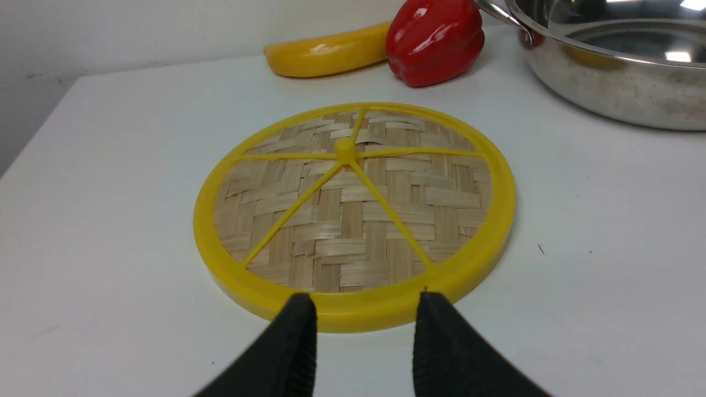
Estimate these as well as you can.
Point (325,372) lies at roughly 10.2 inches from the camera.
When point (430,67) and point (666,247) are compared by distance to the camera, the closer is point (666,247).
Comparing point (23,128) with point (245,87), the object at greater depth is point (23,128).
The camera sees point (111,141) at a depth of 17.2 inches.
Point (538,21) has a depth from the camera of 18.4 inches.
